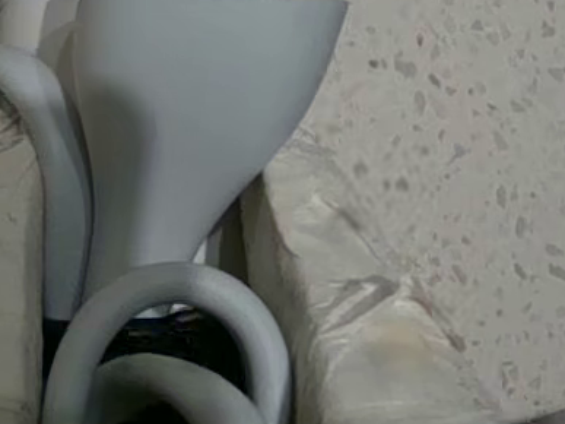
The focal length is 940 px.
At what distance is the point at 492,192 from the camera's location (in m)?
0.241

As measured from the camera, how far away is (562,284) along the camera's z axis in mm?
249

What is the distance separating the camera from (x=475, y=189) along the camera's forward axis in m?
0.238

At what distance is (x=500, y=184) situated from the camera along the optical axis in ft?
0.795

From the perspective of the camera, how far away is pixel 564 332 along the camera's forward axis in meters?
0.247

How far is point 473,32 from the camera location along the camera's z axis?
24.3 centimetres

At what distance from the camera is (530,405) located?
0.239 m

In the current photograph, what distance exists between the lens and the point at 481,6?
24.5 centimetres

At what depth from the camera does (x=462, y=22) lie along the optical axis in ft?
0.793

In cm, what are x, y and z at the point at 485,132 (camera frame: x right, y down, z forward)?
(4.7, -2.0, 24.2)
